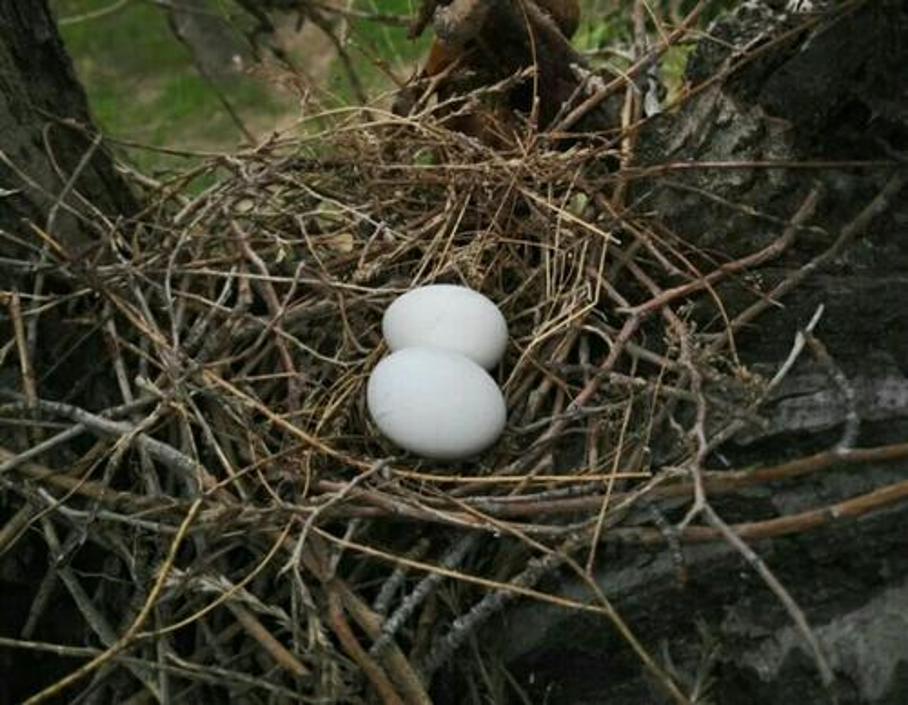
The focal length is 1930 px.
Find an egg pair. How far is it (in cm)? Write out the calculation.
Location: (440, 373)
Endpoints: (434, 458), (445, 284)
Size in pixels = sqrt((445 - 434)^2 + (458 - 284)^2) = 174 px
Actual size: about 5.0 cm
Depth = focal length * actual size / size in pixels = 1930 * 5.0 / 174 = 55.5 cm
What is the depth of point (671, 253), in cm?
59.5
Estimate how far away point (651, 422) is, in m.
0.534
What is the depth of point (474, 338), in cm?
56.9
